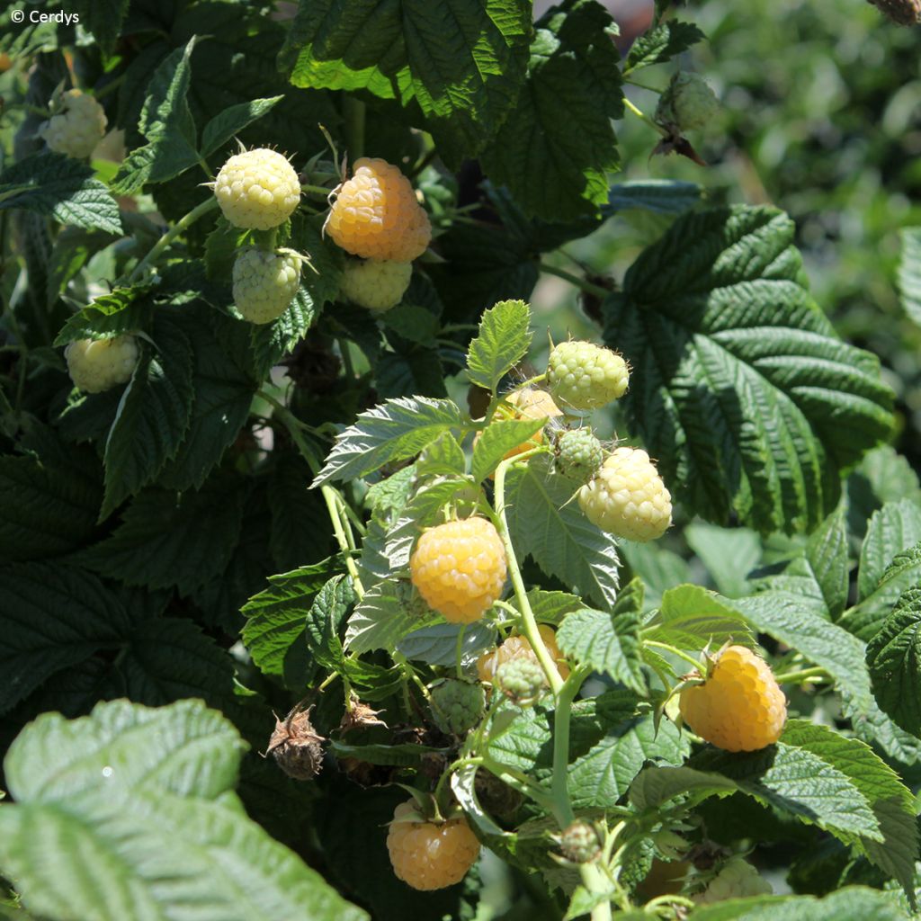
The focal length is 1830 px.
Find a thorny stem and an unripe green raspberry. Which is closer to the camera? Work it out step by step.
Thorny stem: at (173, 236), depth ≈ 39.0 cm
Unripe green raspberry: at (627, 496), depth ≈ 33.0 cm
Compare the depths: 33.0 < 39.0
Answer: unripe green raspberry
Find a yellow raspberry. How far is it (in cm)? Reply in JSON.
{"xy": [379, 215], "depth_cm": 37.6}
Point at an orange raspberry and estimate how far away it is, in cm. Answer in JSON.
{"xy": [736, 702], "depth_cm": 33.5}
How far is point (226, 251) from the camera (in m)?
0.382
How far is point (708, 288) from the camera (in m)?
0.472
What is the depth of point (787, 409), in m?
0.466
